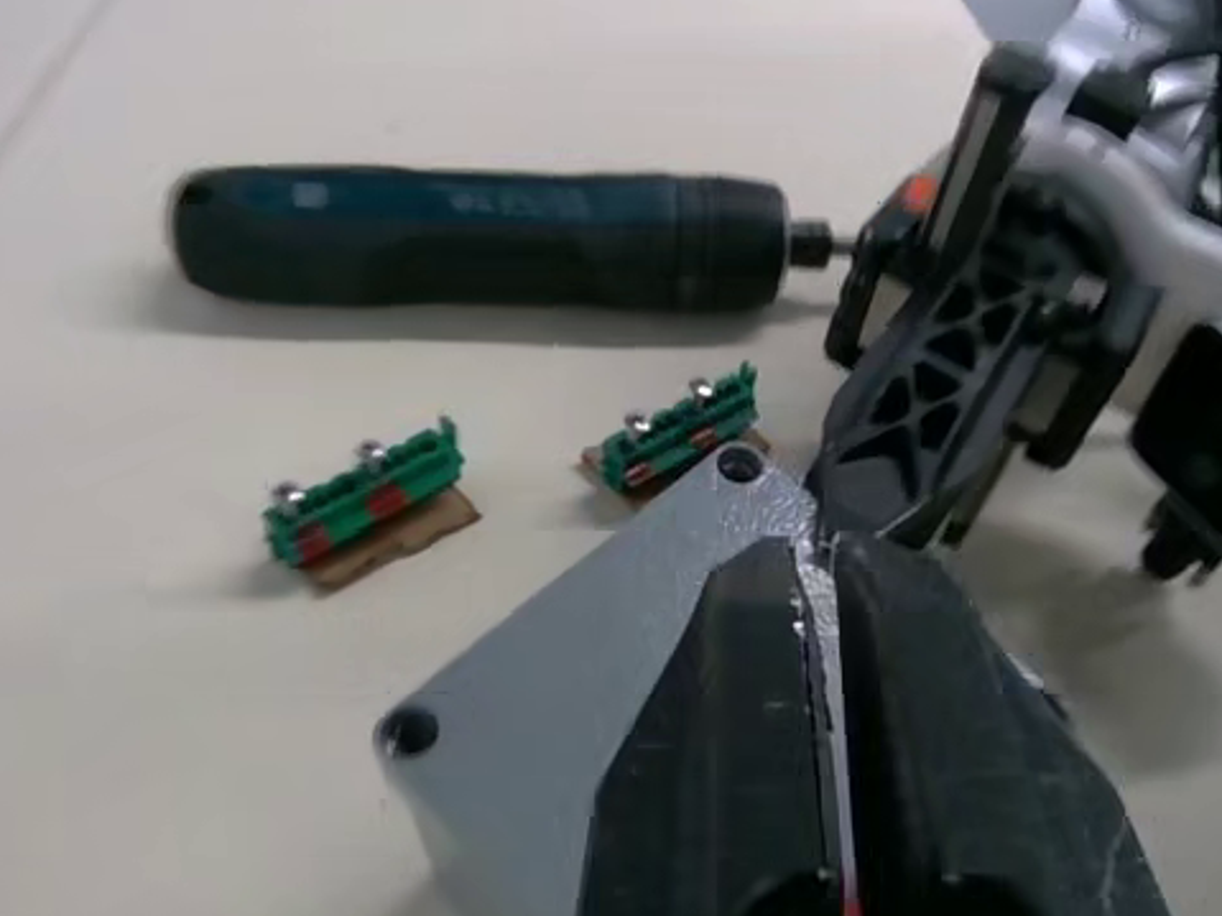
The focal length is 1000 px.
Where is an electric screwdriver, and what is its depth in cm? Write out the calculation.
Location: (317, 236)
Edges: (169, 233), (837, 243)
Span in pixels = √((837 − 169)² + (243 − 233)²) = 668 px
Actual span ≈ 18.7 cm
Depth = focal length × actual span / span in pixels = 1000 × 18.7 / 668 = 28.0 cm
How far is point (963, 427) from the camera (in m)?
0.172
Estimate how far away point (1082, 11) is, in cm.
27.5
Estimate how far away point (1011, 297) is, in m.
0.192
